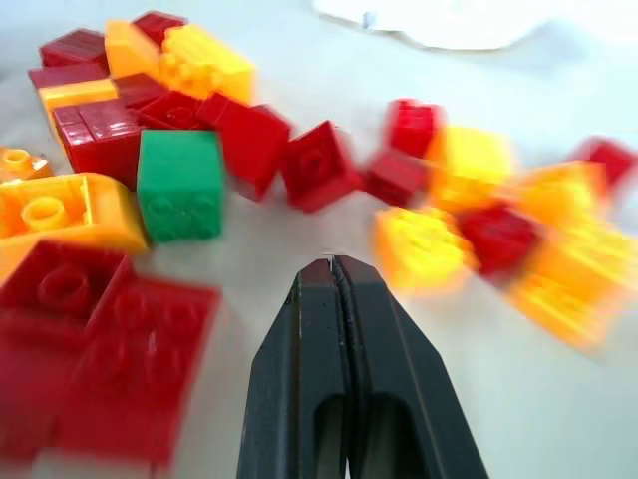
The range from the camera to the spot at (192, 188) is fifteen centimetres.
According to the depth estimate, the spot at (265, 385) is six centimetres from the camera.
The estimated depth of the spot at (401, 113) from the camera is twenty-four centimetres.
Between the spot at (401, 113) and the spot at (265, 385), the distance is twenty-one centimetres.
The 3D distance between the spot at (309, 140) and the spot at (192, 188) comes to six centimetres.
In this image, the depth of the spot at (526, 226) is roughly eighteen centimetres.
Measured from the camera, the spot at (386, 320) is seven centimetres away.
